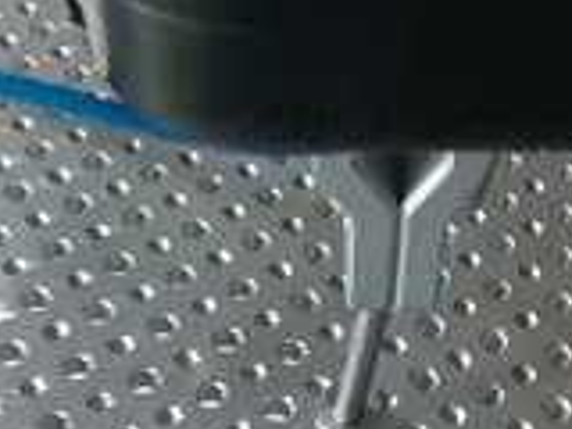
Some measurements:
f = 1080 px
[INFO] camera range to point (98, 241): 13.6 inches.
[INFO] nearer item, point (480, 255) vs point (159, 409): Point (159, 409).
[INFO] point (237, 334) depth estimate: 12.9 inches.
